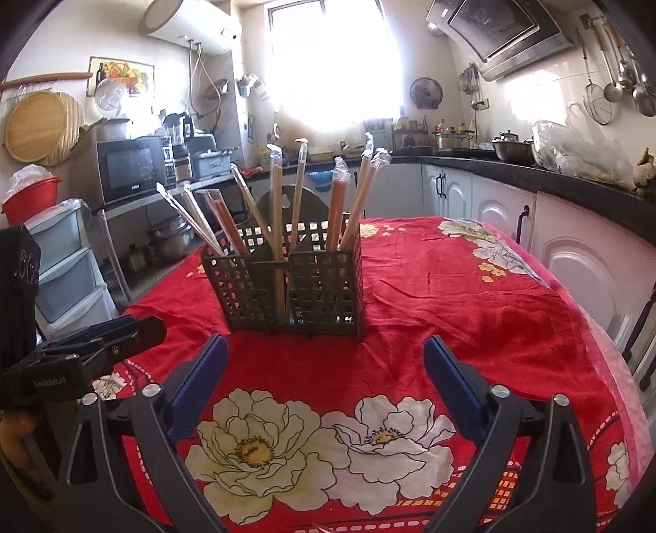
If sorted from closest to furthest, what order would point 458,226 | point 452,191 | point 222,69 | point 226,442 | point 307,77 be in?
point 226,442 → point 458,226 → point 452,191 → point 222,69 → point 307,77

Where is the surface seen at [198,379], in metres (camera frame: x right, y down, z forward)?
(-0.049, 0.042, 0.082)

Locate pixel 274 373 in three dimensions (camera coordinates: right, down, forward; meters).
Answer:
(-0.053, 0.105, 0.237)

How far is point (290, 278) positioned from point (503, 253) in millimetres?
394

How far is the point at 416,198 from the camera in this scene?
62.59 inches

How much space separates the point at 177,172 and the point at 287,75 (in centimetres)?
160.9

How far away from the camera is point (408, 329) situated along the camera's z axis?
257 millimetres

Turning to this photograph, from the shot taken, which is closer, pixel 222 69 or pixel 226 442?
pixel 226 442

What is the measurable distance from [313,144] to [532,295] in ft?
7.116

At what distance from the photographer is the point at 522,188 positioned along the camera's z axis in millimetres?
442

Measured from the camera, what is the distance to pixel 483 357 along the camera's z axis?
20.4 centimetres

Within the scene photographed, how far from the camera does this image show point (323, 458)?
5.90 inches

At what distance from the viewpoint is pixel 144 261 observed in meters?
1.050

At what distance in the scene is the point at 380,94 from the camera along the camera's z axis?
1.823 metres

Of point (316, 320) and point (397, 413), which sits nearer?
point (397, 413)

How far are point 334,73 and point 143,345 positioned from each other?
251.5cm

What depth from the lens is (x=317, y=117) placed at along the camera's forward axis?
1.993 meters

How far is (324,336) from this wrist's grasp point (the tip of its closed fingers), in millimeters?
159

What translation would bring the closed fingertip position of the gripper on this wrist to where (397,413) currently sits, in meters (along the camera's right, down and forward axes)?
(0.057, 0.081, 0.047)

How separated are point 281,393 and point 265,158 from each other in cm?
214.1

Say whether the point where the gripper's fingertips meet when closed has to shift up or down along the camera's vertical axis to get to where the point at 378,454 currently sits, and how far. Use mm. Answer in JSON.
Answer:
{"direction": "down", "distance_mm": 99}

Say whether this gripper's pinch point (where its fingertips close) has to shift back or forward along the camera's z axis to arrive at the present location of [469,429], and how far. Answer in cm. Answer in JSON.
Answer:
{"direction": "back", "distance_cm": 6.7}

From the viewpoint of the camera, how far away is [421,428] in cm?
15.8

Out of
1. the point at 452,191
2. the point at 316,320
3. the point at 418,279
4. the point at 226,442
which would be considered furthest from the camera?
the point at 452,191

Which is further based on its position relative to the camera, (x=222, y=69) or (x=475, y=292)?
(x=222, y=69)

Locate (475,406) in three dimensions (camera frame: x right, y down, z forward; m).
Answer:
(0.049, 0.045, 0.063)

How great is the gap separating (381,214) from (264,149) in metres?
1.218
